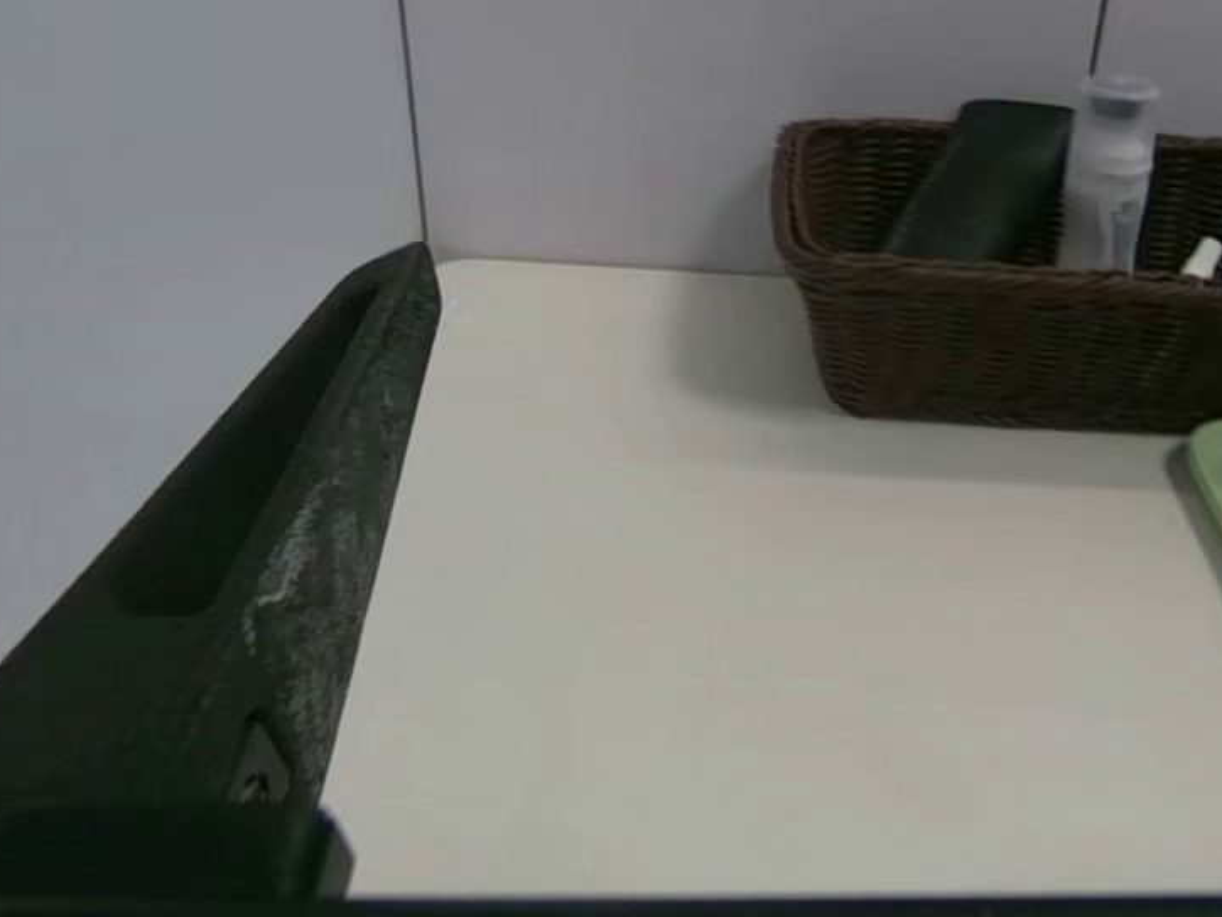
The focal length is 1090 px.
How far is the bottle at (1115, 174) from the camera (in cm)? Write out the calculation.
Physical size: about 3.8 cm
Opposite edges: (1068, 167), (1150, 179)
Apparent size = sqrt((1150 - 1068)^2 + (179 - 167)^2) = 83 px
Distance from the camera = focal length * physical size / apparent size = 1090 * 3.8 / 83 = 49.9 cm
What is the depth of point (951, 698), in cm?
38.7
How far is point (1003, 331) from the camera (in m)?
0.500
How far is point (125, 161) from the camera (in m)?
0.383
